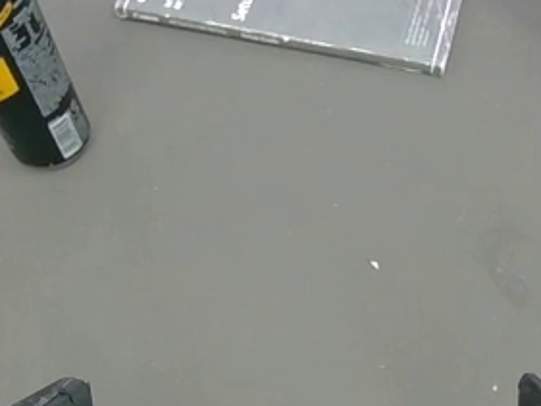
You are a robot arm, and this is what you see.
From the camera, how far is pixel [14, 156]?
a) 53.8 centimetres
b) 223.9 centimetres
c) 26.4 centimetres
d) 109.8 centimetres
a

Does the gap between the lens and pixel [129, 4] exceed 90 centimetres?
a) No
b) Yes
a

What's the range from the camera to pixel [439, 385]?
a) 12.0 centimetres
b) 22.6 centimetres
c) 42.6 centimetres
c

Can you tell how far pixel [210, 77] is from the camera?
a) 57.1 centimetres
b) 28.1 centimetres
a

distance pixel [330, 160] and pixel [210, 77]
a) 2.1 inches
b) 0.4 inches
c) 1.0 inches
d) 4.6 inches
d

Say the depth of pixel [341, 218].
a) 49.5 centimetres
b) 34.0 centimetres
a

